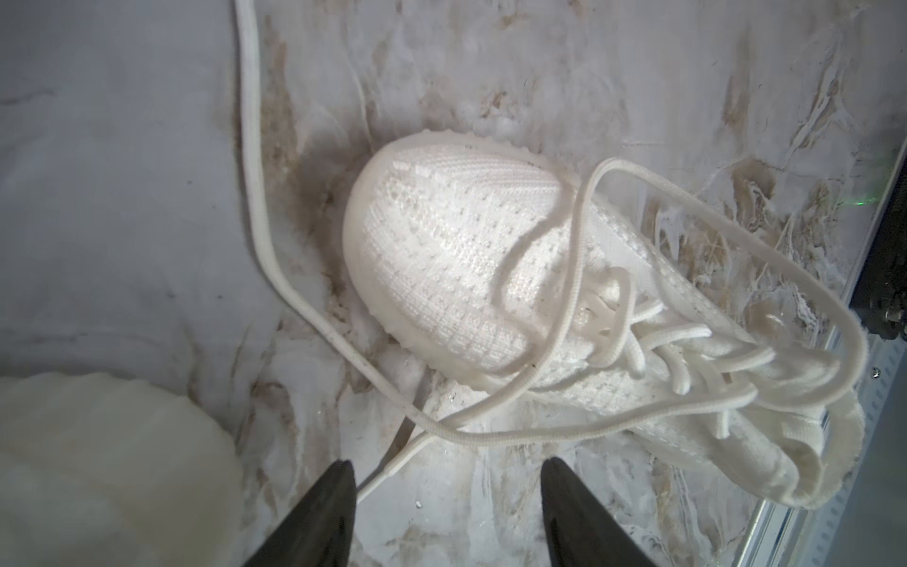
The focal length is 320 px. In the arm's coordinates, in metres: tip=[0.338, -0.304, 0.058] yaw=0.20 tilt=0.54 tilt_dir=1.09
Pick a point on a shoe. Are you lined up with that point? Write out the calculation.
Shoe: at (502, 270)
Spot straight below the gripper: (420, 429)
Gap right in the picture ≈ 0.024 m
Gap up in the picture ≈ 0.057 m
Picture right, in the arm's axes = (cos(yaw), sin(yaw)) = (cos(0.20), sin(0.20)) = (0.980, 0.199)
Picture up, in the arm's axes = (-sin(yaw), cos(yaw)) = (-0.199, 0.980)
Move = gap right × picture right + gap up × picture up = 0.024 × (0.980, 0.199) + 0.057 × (-0.199, 0.980) = (0.012, 0.061) m
New position = tip + move = (0.338, -0.304) + (0.012, 0.061) = (0.350, -0.243) m
Distance to move = √(0.012² + 0.061²) = 0.062 m
Lined up (within 0.02 m)? 0.062 ≥ 0.02, so no
